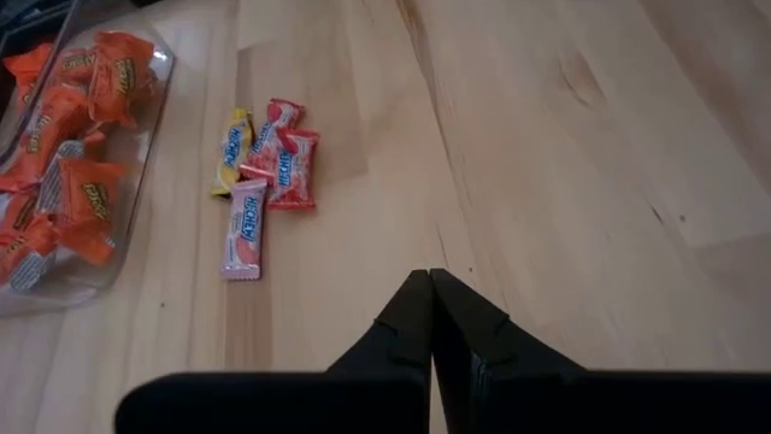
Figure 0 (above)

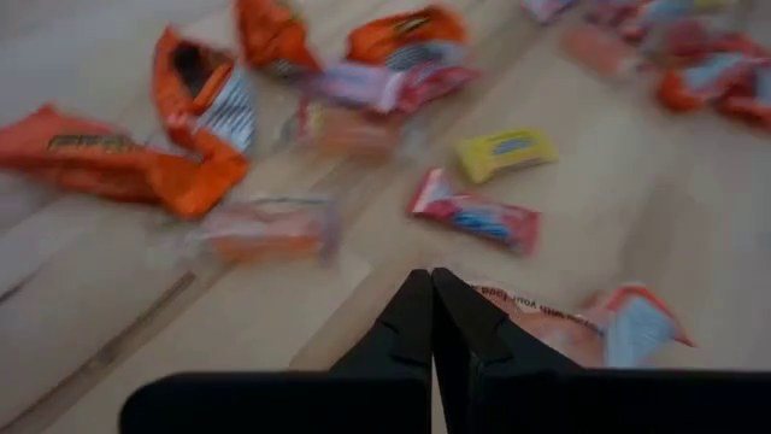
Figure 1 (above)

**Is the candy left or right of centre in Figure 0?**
Left.

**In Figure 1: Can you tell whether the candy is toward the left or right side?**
Right.

